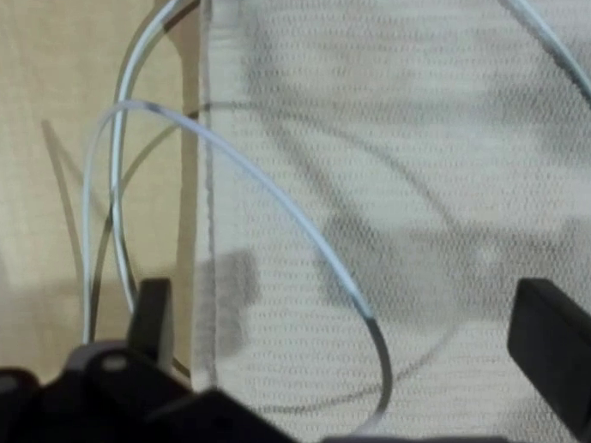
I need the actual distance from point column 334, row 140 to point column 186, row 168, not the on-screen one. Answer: Approximately 6.4 cm.
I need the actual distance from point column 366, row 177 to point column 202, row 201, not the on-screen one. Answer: Approximately 6.9 cm.
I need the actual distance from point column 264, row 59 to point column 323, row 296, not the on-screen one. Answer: Approximately 10.2 cm.
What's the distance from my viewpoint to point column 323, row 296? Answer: 26.8 cm from the camera.
